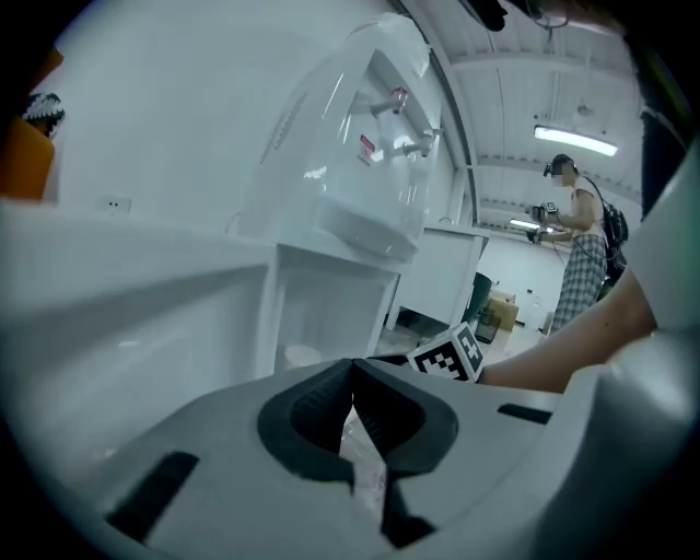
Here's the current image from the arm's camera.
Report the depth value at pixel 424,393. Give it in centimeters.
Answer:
Roughly 6.2 centimeters.
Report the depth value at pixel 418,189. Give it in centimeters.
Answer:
Roughly 32.0 centimeters.
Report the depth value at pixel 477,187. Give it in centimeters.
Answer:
Roughly 293.7 centimeters.
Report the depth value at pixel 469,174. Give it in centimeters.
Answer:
Roughly 264.0 centimeters.
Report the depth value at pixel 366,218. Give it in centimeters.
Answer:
Roughly 16.7 centimeters.
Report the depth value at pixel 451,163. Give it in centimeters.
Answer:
Roughly 231.6 centimeters.
